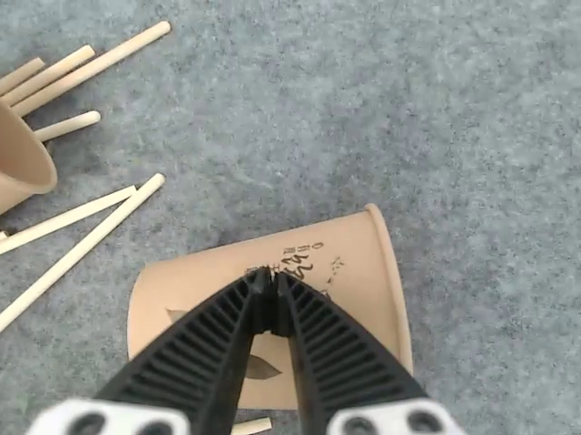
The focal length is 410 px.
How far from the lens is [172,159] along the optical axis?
7.59 inches

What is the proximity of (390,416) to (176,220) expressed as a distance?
0.136 m

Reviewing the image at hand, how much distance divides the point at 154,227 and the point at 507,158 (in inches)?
6.53

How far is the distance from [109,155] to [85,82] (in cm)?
4.1

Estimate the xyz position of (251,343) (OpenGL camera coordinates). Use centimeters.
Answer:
(-1.0, -3.8, -12.1)

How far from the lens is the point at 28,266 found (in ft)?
0.601

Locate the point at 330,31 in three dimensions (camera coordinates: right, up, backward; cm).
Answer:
(2.2, 9.1, -20.5)

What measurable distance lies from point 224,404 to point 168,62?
167 millimetres

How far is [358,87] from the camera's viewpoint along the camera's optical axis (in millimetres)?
199

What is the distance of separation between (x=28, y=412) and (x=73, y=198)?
0.093m

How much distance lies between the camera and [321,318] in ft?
0.363

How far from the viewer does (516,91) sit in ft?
0.649

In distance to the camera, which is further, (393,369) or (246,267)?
(246,267)

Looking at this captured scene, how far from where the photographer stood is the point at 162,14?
209 millimetres

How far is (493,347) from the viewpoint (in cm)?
17.6

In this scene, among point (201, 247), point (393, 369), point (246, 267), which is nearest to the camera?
point (393, 369)

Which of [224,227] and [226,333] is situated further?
[224,227]

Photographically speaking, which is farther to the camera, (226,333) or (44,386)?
(44,386)

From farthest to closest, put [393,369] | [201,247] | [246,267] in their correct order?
[201,247]
[246,267]
[393,369]

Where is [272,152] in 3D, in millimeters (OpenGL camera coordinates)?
(-6, 29, -193)

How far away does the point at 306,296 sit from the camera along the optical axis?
0.392ft

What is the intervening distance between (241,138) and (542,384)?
0.170m

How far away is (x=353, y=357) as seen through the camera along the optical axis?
0.306 ft
